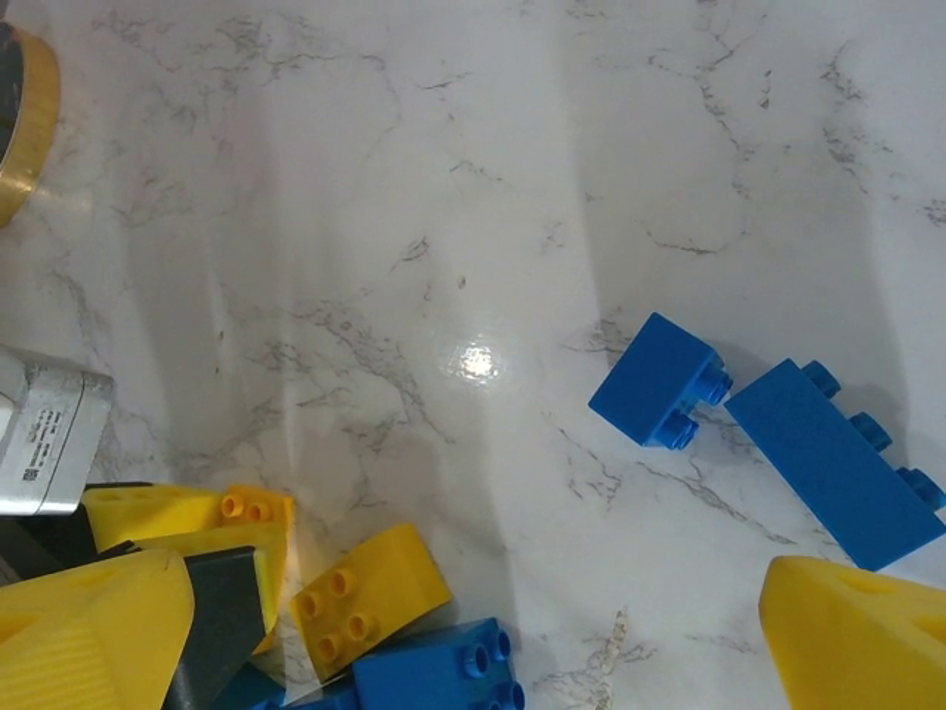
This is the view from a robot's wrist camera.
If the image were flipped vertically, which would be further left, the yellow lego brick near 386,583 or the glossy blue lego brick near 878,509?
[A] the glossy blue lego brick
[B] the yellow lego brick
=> [B] the yellow lego brick
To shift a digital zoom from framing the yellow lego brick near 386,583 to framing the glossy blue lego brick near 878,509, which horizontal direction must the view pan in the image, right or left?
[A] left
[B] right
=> [B] right
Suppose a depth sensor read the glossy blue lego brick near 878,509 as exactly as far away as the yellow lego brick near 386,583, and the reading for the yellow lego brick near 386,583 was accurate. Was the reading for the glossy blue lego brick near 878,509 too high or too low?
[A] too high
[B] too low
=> [A] too high
